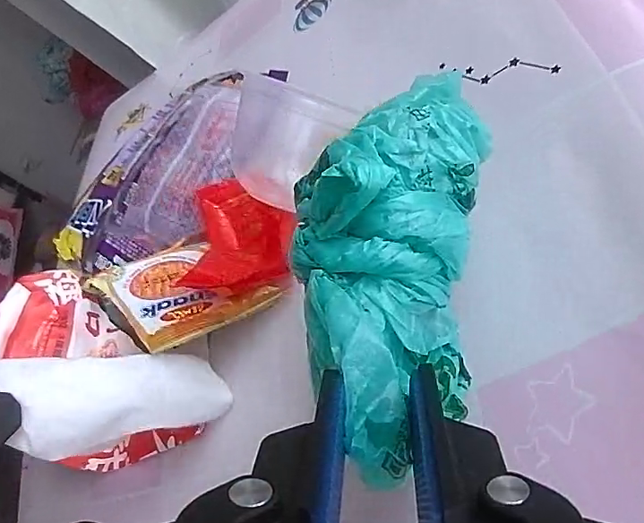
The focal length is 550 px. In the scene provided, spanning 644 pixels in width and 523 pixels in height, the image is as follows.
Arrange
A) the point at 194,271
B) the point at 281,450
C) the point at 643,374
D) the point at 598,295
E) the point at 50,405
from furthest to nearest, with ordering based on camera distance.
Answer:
1. the point at 194,271
2. the point at 50,405
3. the point at 598,295
4. the point at 643,374
5. the point at 281,450

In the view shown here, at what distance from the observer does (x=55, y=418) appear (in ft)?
0.708

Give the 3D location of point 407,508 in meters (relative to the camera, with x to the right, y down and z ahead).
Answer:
(0.029, 0.088, 0.181)

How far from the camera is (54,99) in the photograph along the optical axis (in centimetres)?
147.3

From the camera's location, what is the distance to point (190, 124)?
1.230ft

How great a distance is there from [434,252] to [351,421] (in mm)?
46

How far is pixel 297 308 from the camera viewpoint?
267mm

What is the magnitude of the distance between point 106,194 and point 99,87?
1.062 metres

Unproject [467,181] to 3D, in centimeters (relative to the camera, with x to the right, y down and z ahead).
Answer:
(3.8, -2.1, 13.9)

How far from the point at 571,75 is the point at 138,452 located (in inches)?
12.23

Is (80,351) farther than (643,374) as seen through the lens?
Yes

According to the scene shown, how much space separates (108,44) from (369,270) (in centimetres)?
86.8

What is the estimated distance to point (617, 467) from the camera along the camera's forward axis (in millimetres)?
137

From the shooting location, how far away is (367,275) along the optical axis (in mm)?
129

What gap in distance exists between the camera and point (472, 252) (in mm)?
209

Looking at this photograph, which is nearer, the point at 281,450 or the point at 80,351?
the point at 281,450

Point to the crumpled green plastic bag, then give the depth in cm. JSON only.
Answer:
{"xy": [389, 235], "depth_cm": 13.0}

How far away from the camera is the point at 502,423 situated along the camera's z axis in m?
0.171
